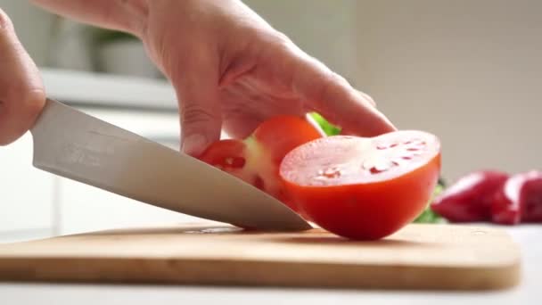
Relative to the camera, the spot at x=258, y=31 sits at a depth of 78.6 cm.
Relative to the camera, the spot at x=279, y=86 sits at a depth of 79.5 cm.
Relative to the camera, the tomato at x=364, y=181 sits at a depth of 64.5 cm.
